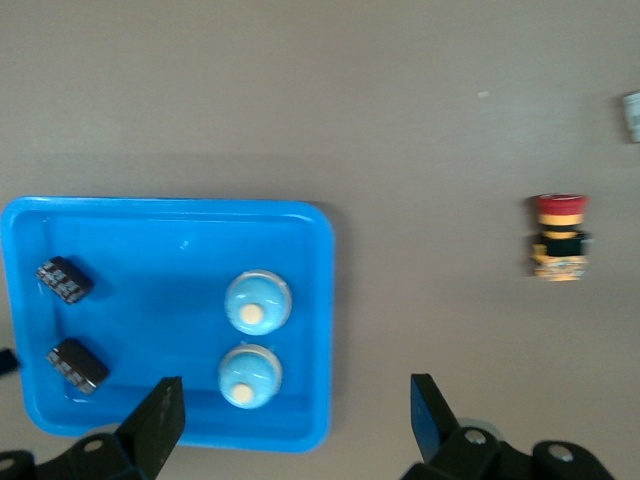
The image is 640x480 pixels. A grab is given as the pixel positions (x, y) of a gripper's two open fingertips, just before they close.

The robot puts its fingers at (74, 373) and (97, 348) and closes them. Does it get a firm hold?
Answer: Yes

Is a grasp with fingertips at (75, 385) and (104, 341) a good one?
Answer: Yes

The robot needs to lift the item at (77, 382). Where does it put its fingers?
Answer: [[56, 338], [114, 383]]

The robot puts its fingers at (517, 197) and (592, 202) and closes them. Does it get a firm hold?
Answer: Yes

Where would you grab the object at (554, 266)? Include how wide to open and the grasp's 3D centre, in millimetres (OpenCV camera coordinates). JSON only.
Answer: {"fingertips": [[523, 237], [588, 233]], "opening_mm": 60, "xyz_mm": [221, -6, 364]}

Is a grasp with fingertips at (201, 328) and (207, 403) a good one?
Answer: No

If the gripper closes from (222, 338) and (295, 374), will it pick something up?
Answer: No

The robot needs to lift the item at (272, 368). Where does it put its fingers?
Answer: [[215, 355], [287, 389]]

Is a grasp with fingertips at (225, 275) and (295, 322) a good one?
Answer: Yes

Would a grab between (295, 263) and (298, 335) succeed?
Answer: No

